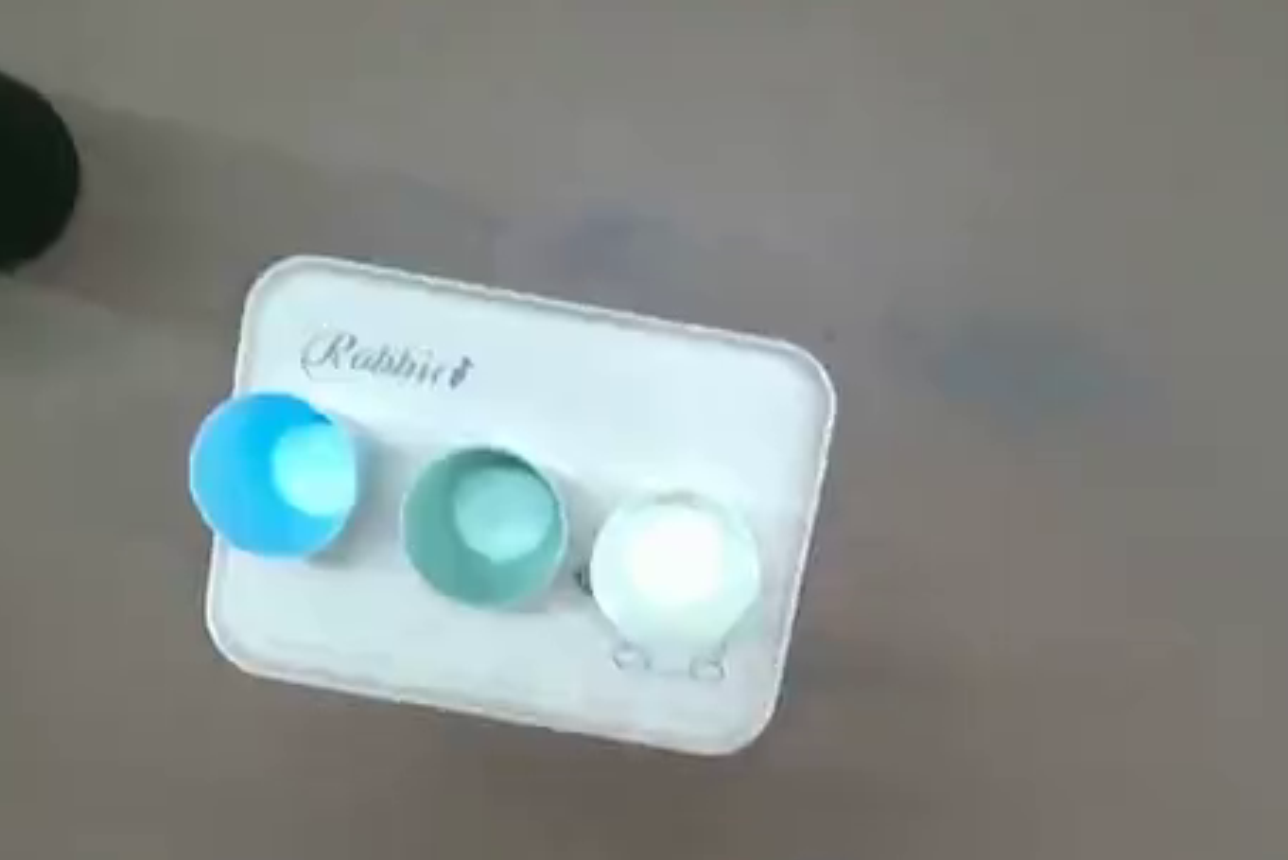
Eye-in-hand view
- If a zoomed-in crop is centered on the green cup located at (x=486, y=529) and I want it on the blue cup located at (x=276, y=481) instead, which way do I slide the crop, left or right?
- Left
- Is it accurate to tell a viewer of this photo that the green cup located at (x=486, y=529) sits on the left side of the blue cup located at (x=276, y=481)?
- No
